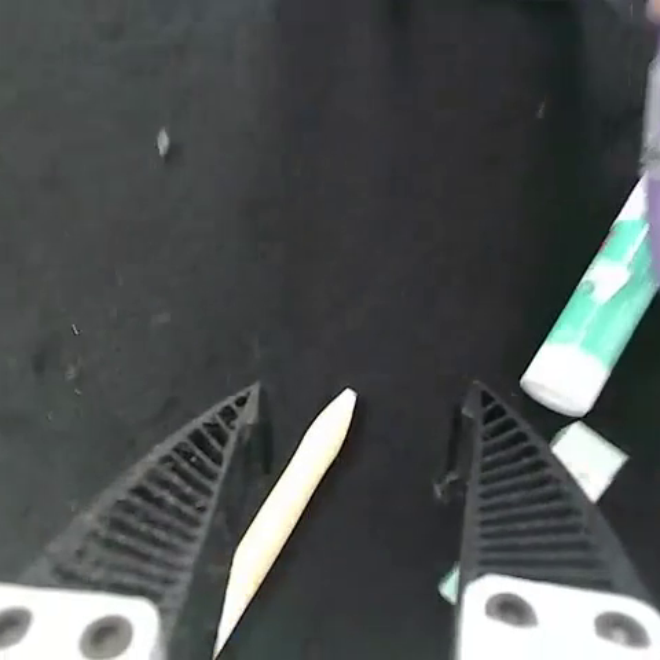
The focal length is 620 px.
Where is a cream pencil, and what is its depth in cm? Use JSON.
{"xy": [285, 510], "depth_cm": 18.5}
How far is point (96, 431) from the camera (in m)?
0.212
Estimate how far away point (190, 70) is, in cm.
24.6
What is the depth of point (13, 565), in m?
0.204
